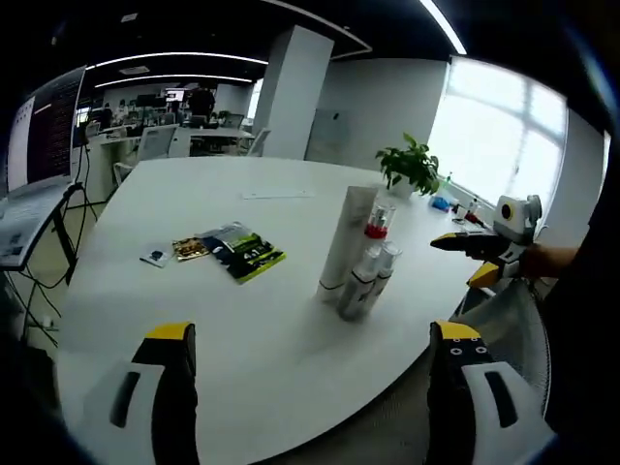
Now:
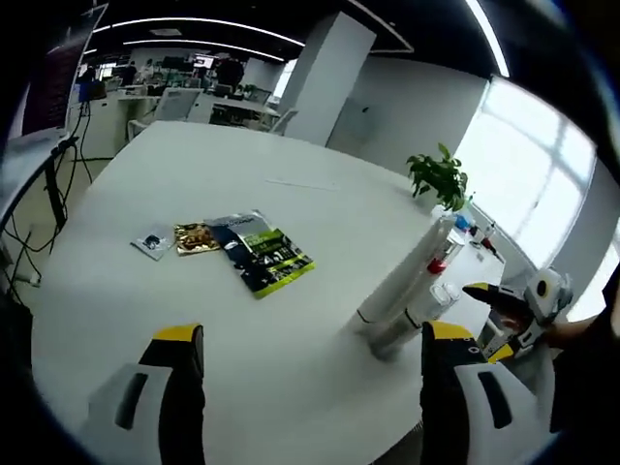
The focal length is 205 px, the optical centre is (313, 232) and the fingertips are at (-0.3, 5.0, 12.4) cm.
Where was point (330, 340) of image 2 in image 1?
[302, 310]
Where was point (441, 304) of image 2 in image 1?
[376, 258]
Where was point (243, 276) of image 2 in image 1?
[228, 269]
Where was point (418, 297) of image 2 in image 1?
[362, 259]
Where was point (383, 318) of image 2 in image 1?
[339, 283]
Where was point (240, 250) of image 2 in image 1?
[225, 252]
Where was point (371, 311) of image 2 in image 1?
[328, 278]
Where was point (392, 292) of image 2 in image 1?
[337, 257]
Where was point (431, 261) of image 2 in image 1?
[365, 226]
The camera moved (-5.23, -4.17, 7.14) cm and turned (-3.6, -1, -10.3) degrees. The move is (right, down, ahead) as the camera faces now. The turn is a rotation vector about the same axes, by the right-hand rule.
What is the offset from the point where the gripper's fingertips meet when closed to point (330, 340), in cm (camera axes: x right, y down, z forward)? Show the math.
Match in image 1: (302, 310)
Lens distortion: too large to triangulate
Depth ≈ 22.9 cm
Right of the camera ≈ 2.1 cm
Down from the camera ≈ 13.4 cm
From the fingertips = (right, down, depth) − fingertips = (2.1, 13.4, 22.9) − (-0.3, 5.0, 12.4) = (2.4, 8.4, 10.5) cm
Is that point where the fingertips would close? no
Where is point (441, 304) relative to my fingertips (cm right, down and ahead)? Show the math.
Match in image 1: (376, 258)
Lens distortion: too large to triangulate
Depth ≈ 16.7 cm
Right of the camera ≈ 12.7 cm
Down from the camera ≈ 7.2 cm
From the fingertips = (right, down, depth) − fingertips = (12.7, 7.2, 16.7) − (-0.3, 5.0, 12.4) = (13.0, 2.2, 4.3) cm
Is that point where the fingertips would close? no
